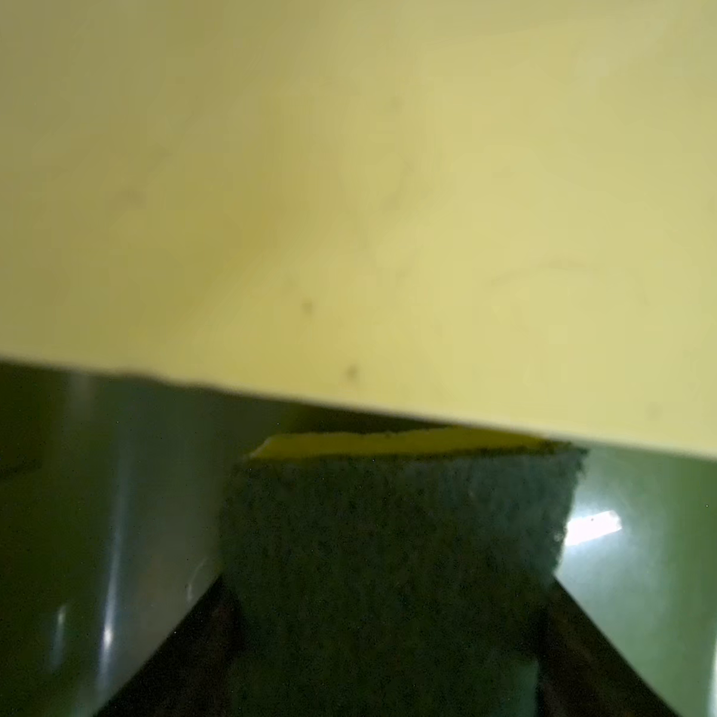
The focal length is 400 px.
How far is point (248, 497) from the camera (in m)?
0.065
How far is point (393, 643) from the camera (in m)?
0.068
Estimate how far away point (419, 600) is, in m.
0.067
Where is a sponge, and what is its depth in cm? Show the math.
Position in the image: (394, 539)
Edge pixels: (224, 573), (553, 573)
Apparent size = 553 - 224 = 329 px
True size ≈ 5.6 cm
Distance from the camera = focal length · true size / apparent size = 400 · 5.6 / 329 = 6.8 cm
